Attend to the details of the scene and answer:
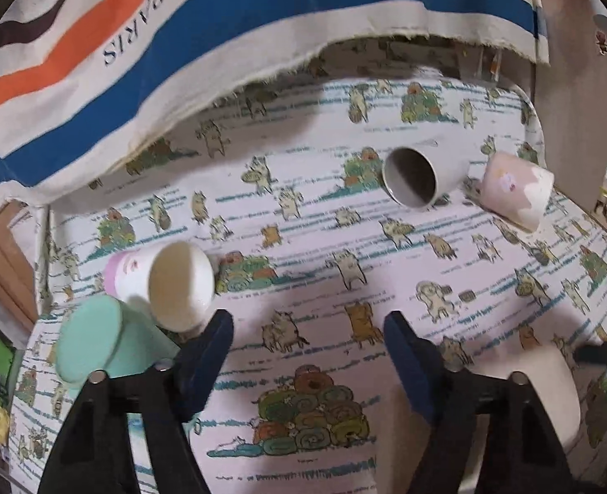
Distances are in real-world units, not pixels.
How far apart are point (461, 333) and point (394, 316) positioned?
11.0 cm

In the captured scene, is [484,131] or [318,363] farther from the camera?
[484,131]

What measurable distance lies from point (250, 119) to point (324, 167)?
119 mm

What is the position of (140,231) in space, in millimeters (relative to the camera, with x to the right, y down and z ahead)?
(-244, -24, 324)

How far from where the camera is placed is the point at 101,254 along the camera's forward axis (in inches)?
12.43

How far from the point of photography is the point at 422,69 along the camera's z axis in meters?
0.345

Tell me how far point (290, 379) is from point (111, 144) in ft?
0.969

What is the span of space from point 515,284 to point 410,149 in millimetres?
193

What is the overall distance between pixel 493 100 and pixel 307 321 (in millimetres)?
470

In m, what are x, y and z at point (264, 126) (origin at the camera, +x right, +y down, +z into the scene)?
(-0.050, -0.153, 0.296)

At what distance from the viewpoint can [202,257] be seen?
22.5 centimetres

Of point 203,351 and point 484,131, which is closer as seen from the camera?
point 203,351

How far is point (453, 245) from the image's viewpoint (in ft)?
0.785

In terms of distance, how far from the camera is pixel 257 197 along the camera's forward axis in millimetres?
333

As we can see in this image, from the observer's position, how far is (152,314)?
0.161 meters

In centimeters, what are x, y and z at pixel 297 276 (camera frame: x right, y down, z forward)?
(-0.6, 2.8, 24.3)

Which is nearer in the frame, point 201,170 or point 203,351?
point 203,351

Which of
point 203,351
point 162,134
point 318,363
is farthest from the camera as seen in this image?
point 162,134

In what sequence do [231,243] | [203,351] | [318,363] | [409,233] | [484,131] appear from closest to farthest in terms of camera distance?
[203,351] → [318,363] → [409,233] → [231,243] → [484,131]

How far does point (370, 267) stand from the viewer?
237mm

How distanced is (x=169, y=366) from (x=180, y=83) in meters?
0.219

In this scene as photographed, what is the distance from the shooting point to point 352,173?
1.131ft

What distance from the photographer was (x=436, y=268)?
0.725 ft
